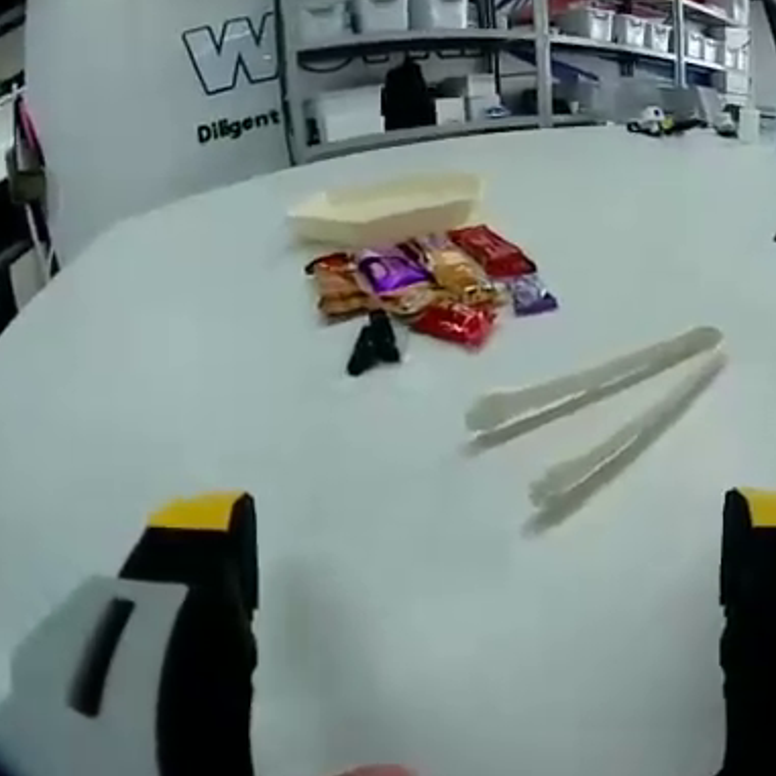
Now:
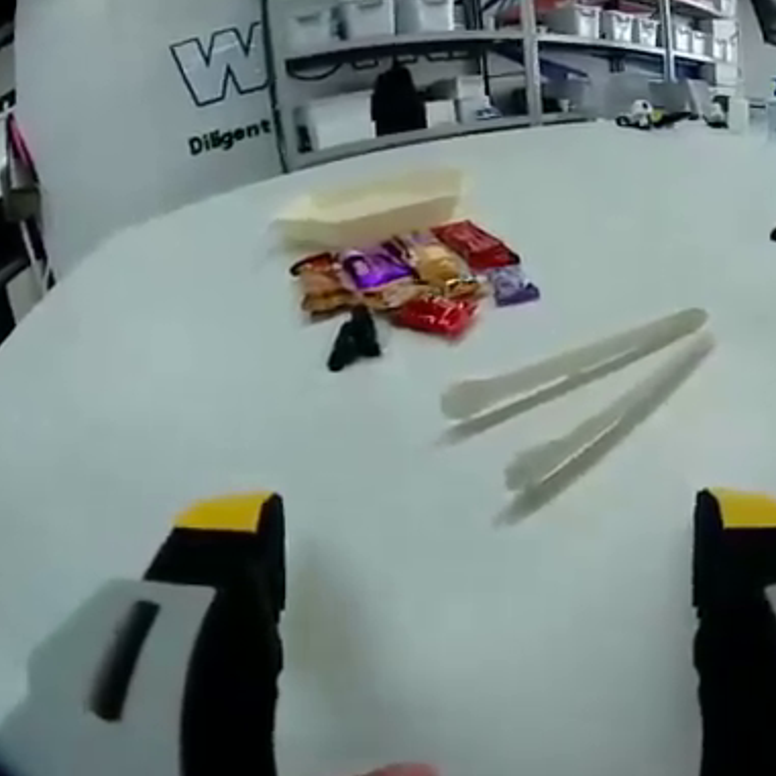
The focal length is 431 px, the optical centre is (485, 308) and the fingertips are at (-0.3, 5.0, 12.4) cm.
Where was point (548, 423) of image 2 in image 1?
[568, 437]
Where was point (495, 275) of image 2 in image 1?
[514, 284]
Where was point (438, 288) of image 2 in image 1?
[457, 294]
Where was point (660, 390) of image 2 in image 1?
[677, 406]
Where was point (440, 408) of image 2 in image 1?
[464, 420]
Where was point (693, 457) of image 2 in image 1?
[709, 472]
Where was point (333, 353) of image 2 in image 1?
[352, 357]
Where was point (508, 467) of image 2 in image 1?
[531, 481]
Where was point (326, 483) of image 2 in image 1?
[338, 493]
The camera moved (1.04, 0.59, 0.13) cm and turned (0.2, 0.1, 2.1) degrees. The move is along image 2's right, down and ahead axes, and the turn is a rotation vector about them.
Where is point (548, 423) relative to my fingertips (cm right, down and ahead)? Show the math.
Same point in image 1: (568, 437)
Lens distortion: too large to triangulate
Depth ≈ 16.7 cm
Right of the camera ≈ 2.5 cm
Down from the camera ≈ 4.6 cm
From the fingertips = (right, down, depth) − fingertips = (2.5, 4.6, 16.7) − (-0.3, 5.0, 12.4) = (2.8, -0.4, 4.3) cm
Is that point where the fingertips would close? no
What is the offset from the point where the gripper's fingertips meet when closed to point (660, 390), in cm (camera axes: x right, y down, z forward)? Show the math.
Same point in image 1: (677, 406)
Lens distortion: too large to triangulate
Depth ≈ 17.6 cm
Right of the camera ≈ 7.7 cm
Down from the camera ≈ 3.6 cm
From the fingertips = (right, down, depth) − fingertips = (7.7, 3.6, 17.6) − (-0.3, 5.0, 12.4) = (8.0, -1.4, 5.2) cm
Is that point where the fingertips would close? no
